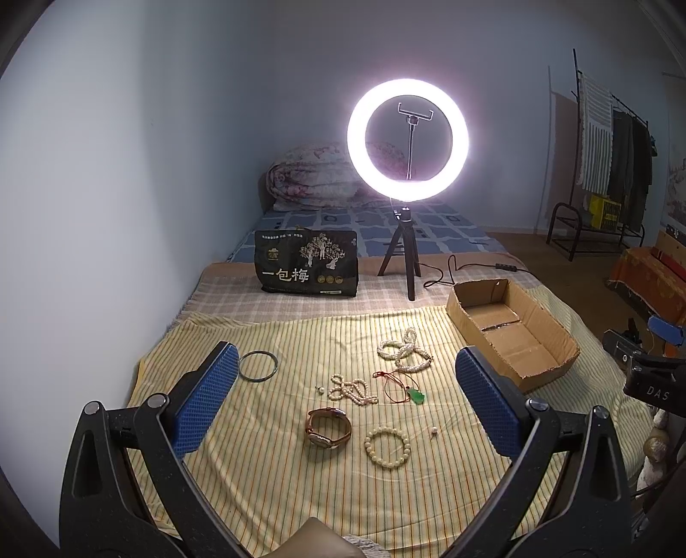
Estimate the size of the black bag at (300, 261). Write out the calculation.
Real span ~ 24.2 cm
Edges: (253, 259), (358, 264)
Apparent span = sqrt((358 - 253)**2 + (264 - 259)**2) = 105 px
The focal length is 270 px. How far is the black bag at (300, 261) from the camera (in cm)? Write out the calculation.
Depth = focal length * real span / apparent span = 270 * 24.2 / 105 = 62.2 cm
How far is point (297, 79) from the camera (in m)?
1.286
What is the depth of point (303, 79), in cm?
128.9
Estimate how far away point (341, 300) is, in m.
0.583
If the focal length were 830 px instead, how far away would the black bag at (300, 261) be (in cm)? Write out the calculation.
Depth = focal length * real span / apparent span = 830 * 24.2 / 105 = 191.3 cm
